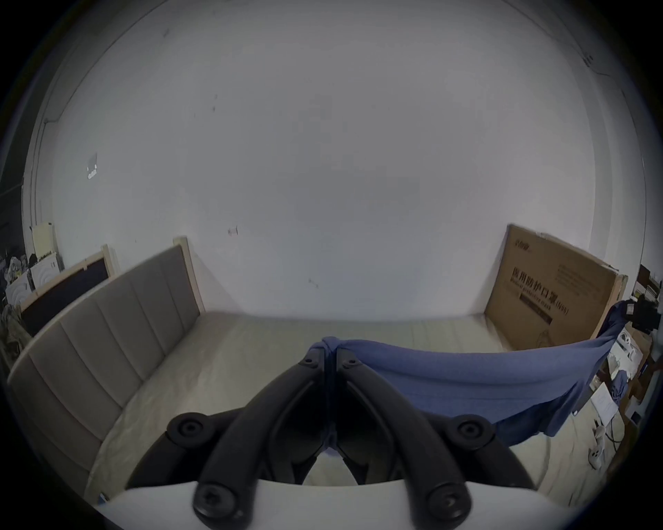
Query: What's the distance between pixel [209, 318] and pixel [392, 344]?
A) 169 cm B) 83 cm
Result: B)
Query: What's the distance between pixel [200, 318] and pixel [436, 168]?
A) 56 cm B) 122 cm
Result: B)
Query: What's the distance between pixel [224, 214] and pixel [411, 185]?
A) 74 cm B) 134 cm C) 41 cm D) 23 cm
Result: A)
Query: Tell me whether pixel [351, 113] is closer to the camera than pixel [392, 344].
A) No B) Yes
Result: B)
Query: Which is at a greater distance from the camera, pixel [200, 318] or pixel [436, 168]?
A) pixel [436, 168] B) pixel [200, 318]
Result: B)
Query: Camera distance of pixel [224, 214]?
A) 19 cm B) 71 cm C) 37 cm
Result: B)
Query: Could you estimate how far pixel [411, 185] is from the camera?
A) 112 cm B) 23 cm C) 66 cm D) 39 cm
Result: C)
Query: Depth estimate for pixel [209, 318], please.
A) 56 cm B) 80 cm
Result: B)
